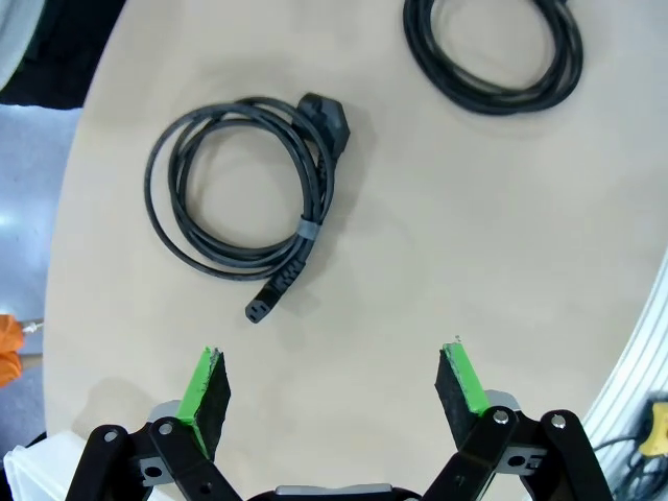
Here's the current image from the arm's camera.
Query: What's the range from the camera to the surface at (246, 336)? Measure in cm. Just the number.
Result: 32.6
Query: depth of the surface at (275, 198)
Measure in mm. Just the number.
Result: 304
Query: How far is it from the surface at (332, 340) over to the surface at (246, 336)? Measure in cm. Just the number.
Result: 7.7
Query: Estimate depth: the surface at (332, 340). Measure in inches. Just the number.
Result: 12.4
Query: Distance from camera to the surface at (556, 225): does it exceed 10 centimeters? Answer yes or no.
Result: yes
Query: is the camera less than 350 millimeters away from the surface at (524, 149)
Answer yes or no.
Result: yes
